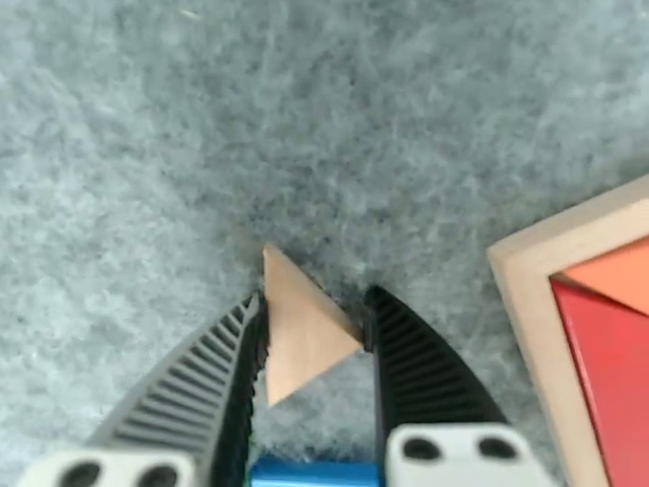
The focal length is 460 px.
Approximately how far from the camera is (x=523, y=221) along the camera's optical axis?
4.25 inches

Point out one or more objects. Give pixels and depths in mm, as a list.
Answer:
- red triangle (608, 374): 117 mm
- grey felt table cover (406, 123): 97 mm
- square wooden tray (522, 285): 108 mm
- small pale wooden triangle (298, 330): 109 mm
- orange parallelogram (615, 278): 107 mm

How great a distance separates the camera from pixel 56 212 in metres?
0.11

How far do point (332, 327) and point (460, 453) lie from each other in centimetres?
4.3

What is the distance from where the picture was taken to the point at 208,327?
10.1 cm

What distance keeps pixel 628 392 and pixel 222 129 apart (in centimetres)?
12.1

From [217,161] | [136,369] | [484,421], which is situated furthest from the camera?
[136,369]

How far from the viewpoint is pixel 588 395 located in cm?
12.0

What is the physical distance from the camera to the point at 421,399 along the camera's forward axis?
3.34 inches

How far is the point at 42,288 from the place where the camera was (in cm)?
11.6

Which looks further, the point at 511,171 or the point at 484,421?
the point at 511,171

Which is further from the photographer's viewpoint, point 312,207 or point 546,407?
point 546,407

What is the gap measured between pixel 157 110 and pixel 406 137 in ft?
0.17

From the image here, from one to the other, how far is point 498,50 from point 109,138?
8.2 cm

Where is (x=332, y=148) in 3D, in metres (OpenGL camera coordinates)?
(0.004, 0.019, -0.099)

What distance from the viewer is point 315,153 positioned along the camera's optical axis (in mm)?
100

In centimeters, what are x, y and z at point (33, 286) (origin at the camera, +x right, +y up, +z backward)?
(-7.0, -1.2, -11.6)

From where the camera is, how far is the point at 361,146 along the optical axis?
9.9 centimetres
